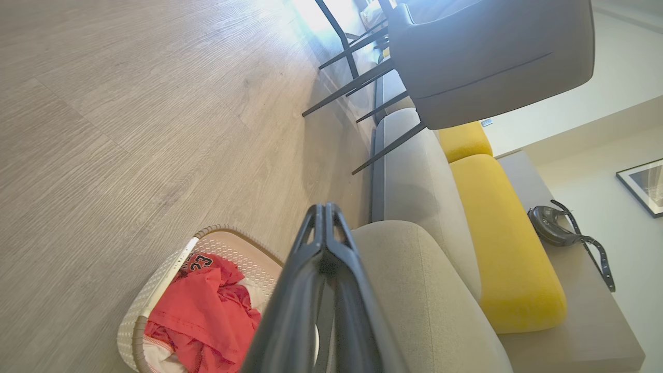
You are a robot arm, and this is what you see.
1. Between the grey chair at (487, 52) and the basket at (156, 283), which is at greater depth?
grey chair
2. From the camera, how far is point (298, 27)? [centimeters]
137.5
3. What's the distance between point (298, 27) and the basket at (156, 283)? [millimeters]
1432
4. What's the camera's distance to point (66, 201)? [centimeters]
36.7
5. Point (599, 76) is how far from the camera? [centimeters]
218.2
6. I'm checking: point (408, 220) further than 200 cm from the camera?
no
